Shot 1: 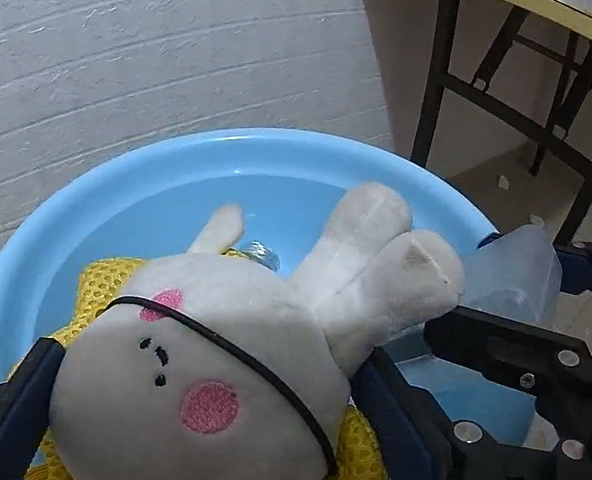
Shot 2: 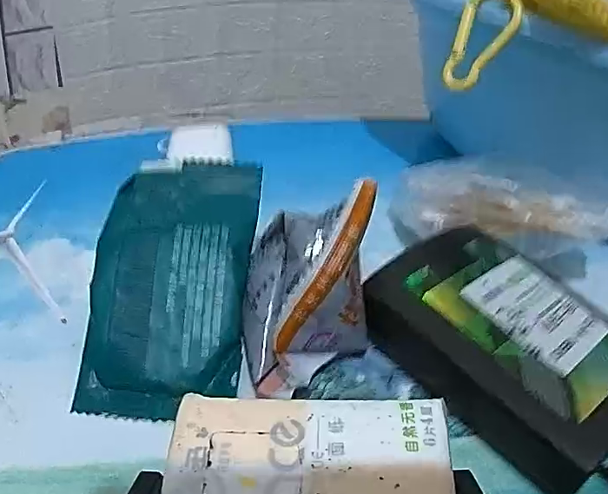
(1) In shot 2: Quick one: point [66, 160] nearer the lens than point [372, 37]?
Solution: yes
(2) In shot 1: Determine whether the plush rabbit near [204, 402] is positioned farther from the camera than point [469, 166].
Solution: no
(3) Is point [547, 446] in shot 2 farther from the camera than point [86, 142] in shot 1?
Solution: no
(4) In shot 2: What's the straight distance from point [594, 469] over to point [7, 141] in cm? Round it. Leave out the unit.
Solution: 80
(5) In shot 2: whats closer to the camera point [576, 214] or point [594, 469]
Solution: point [594, 469]
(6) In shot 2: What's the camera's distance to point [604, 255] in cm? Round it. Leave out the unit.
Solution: 22
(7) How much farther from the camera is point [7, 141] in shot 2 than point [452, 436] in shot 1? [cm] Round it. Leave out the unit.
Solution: 62
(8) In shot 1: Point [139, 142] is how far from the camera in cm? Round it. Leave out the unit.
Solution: 62
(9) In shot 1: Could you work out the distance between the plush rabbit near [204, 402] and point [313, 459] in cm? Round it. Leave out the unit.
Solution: 3
